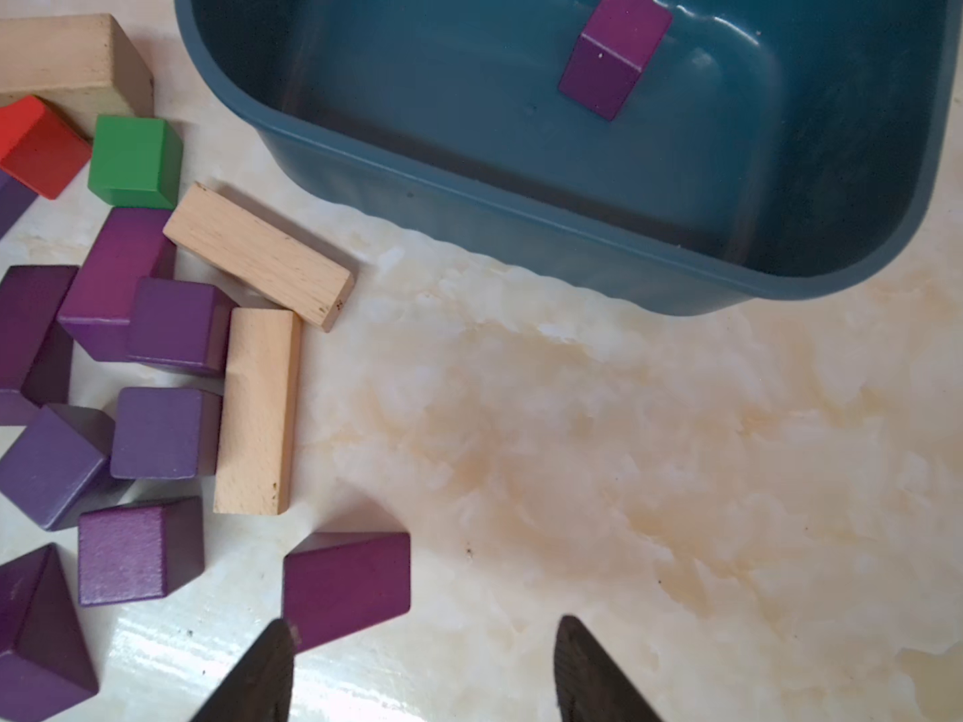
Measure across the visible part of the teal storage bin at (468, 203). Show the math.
Actual size: about 22.0 cm
Opposite edges: (274, 158), (939, 158)
Size in pixels = 939 - 274 = 665 px
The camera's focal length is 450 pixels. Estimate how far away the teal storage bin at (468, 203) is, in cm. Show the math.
Distance = focal length * actual size / size in pixels = 450 * 22.0 / 665 = 14.9 cm
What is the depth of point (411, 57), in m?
0.21
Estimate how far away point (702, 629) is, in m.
0.18
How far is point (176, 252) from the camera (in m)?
0.20
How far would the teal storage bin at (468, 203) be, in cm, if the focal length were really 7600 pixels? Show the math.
Distance = focal length * actual size / size in pixels = 7600 * 22.0 / 665 = 251.4 cm
